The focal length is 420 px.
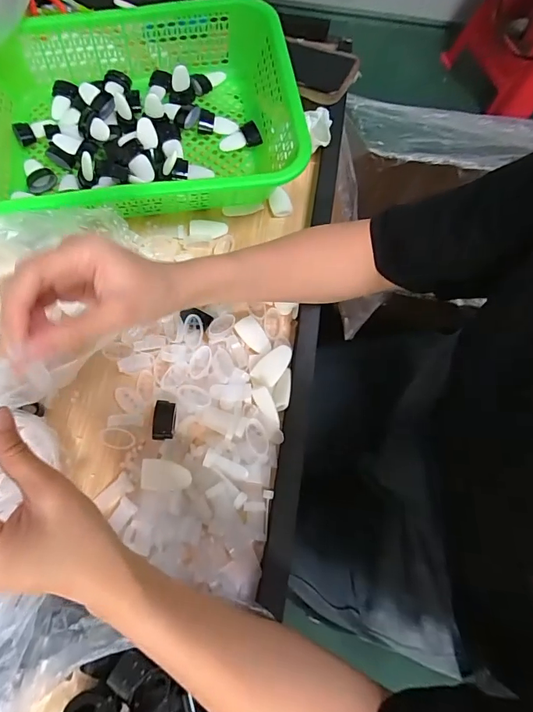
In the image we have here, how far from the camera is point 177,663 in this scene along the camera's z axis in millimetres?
270

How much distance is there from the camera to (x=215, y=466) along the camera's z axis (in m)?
0.381

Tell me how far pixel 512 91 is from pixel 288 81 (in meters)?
1.228

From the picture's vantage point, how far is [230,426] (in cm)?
39.2

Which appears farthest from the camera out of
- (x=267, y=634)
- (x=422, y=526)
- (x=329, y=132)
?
(x=329, y=132)

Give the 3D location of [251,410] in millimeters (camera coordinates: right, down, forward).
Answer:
(-19, 46, 401)

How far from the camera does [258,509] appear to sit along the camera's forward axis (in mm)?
378

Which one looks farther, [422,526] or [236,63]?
[236,63]

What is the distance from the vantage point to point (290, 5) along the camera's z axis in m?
1.538

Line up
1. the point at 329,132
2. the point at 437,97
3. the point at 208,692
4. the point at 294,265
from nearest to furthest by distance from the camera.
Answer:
the point at 208,692
the point at 294,265
the point at 329,132
the point at 437,97

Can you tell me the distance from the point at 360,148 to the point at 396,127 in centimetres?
6.8

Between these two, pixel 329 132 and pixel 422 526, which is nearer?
pixel 422 526

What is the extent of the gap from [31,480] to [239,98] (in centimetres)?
50.4

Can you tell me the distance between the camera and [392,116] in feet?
2.101

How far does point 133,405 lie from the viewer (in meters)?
0.383

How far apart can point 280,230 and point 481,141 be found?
0.417 metres

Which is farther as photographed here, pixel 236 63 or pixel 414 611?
pixel 236 63

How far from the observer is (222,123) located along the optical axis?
1.606 feet

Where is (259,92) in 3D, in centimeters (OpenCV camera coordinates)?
(-1.2, -33.1, 49.2)

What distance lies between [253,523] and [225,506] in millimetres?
27

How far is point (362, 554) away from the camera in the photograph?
48.1cm

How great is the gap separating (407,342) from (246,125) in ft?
1.051

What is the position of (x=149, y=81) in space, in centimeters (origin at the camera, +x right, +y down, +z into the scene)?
(-15.5, -36.0, 49.4)
